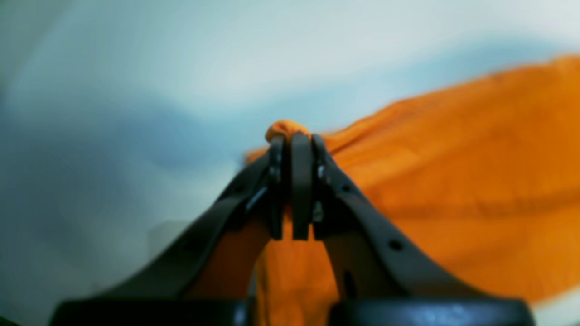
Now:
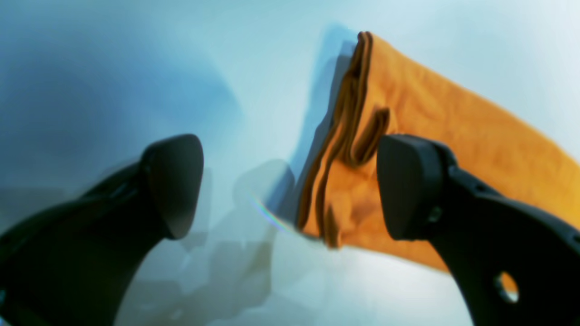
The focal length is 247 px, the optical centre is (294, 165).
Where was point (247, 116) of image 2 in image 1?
[205, 158]
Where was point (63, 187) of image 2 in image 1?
[100, 245]
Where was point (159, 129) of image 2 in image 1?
[146, 189]
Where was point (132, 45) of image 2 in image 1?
[114, 133]
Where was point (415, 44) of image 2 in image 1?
[352, 29]
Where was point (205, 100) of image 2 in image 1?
[171, 156]
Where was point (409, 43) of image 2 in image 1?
[345, 31]
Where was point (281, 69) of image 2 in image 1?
[223, 109]
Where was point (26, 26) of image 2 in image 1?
[53, 144]
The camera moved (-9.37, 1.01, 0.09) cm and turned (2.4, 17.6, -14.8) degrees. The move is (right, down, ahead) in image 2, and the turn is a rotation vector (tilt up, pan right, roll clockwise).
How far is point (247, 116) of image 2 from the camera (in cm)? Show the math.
Same point in image 1: (205, 158)
Lens distortion: small
Corrected for the turn = (205, 158) rotated by (-2.4, -17.6, 14.8) degrees = (111, 130)
Disparity in x = 111 − 247 = -136 px
Pixels from centre = 111 − 294 = -183 px
Depth = (focal length × move right − pixels from centre × move ahead) / disparity = (247 × (-9.37) − (-183) × 0.09) / (-136) = (-2314.39 − (-16.47)) / (-136) = -2297.92 / (-136) = 16.9 cm
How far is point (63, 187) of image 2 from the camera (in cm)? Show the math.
Same point in image 1: (100, 245)
Lens distortion: small
Corrected for the turn = (100, 245) rotated by (-2.4, -17.6, 14.8) degrees = (-99, 205)
Disparity in x = -99 − 63 = -162 px
Pixels from centre = -99 − 294 = -393 px
Depth = (focal length × move right − pixels from centre × move ahead) / disparity = (247 × (-9.37) − (-393) × 0.09) / (-162) = (-2314.39 − (-35.37)) / (-162) = -2279.02 / (-162) = 14.1 cm
